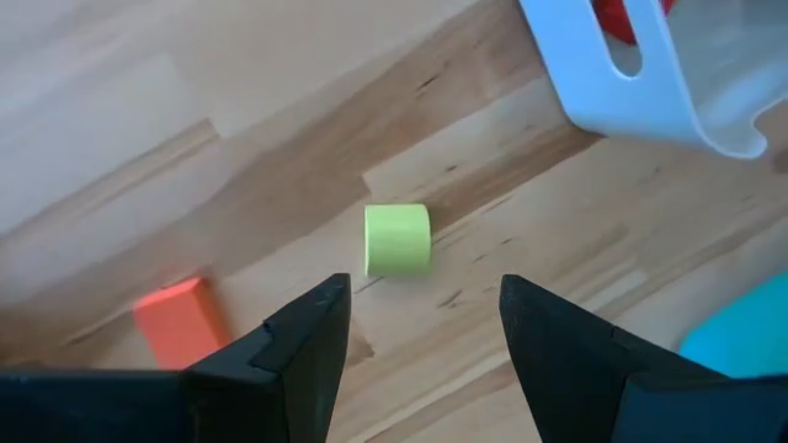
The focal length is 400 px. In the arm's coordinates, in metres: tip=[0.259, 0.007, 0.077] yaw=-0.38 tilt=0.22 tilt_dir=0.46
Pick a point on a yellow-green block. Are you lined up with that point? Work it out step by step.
Yellow-green block: pixel (398, 235)
Spot straight below the gripper: (396, 237)
Error right in the picture ≈ 0.001 m
Error up in the picture ≈ 0.000 m
Picture right, in the arm's axes = (cos(yaw), sin(yaw)) = (cos(-0.38), sin(-0.38)) = (0.929, -0.371)
Picture up, in the arm's axes = (-sin(yaw), cos(yaw)) = (0.371, 0.929)
Move = error right × picture right + error up × picture up = 0.001 × (0.929, -0.371) + 0.000 × (0.371, 0.929) = (0.001, 0.000) m
New position = tip + move = (0.259, 0.007) + (0.001, 0.000) = (0.260, 0.007) m
Distance to move = √(0.001² + 0.000²) = 0.001 m
Lined up (within 0.02 m)? 0.001 < 0.02, so yes
